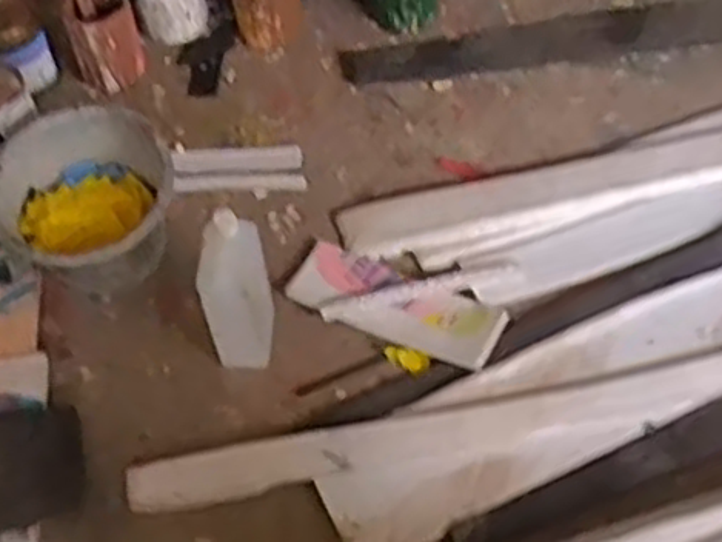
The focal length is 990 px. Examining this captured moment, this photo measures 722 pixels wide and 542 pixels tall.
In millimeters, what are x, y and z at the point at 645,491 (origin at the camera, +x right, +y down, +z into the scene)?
(329, 256, 1157)

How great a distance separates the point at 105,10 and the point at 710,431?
0.984 metres

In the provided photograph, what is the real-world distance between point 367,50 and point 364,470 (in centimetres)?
65.7

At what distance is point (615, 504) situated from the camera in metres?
1.153

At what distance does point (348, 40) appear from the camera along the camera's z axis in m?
1.513

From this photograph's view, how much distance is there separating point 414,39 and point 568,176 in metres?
0.323

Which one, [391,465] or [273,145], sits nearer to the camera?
[391,465]

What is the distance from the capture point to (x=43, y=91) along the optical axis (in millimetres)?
1429

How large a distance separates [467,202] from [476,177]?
0.152ft

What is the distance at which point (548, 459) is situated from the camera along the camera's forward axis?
1.148 m

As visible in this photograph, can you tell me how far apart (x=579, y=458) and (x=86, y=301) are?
639 millimetres

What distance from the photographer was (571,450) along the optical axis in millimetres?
1159

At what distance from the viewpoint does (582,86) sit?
1.434 m

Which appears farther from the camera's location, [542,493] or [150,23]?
[150,23]

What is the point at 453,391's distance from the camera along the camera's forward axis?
3.931 feet

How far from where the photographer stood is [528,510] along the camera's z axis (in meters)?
1.131

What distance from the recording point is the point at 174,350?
123.6 cm

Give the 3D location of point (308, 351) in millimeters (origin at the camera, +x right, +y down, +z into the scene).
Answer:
(-65, 101, 1229)

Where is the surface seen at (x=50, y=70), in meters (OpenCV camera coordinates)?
(-0.451, -0.292, 1.415)

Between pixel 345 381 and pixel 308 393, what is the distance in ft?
0.157

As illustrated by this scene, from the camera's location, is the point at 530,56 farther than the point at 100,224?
Yes
